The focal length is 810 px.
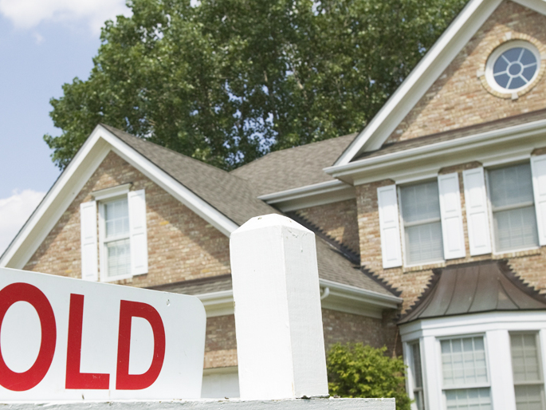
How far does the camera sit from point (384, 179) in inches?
647

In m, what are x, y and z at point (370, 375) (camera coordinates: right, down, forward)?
(1.57, 2.77, 13.42)

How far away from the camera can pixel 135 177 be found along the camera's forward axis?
16.4 m

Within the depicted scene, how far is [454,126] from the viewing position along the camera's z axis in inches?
633

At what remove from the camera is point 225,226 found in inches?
581

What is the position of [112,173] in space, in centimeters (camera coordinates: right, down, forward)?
(-334, -66, 1666)

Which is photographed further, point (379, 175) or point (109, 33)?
point (109, 33)

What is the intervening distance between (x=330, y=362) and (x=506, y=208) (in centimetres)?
457

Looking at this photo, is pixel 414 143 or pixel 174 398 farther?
pixel 414 143

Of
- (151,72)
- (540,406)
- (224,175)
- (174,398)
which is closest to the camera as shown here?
(174,398)

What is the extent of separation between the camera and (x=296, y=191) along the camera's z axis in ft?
58.1

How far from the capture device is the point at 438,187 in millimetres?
15929

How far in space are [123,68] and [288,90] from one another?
283 inches

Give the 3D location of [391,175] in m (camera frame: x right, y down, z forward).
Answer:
(2.34, -0.60, 16.36)

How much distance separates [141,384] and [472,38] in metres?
14.2

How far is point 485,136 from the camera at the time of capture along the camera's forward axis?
49.5 feet

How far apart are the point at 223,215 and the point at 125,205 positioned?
9.17ft

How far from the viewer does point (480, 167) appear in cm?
1549

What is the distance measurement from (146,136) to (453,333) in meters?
22.1

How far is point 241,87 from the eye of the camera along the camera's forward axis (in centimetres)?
3518

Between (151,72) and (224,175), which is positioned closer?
(224,175)

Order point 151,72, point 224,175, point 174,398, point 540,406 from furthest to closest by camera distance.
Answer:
point 151,72
point 224,175
point 540,406
point 174,398

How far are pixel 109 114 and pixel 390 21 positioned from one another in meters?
12.1
